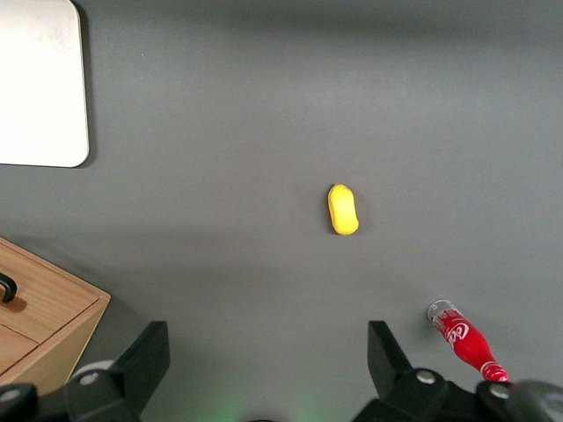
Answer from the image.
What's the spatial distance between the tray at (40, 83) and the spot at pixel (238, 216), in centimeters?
39.0 centimeters
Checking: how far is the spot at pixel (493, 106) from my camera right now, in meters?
0.561 meters
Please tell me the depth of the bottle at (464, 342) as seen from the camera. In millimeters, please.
520 millimeters
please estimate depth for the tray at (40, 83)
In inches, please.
21.6 inches
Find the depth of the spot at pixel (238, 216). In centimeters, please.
59.8 centimeters
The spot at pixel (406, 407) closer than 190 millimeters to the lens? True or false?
true
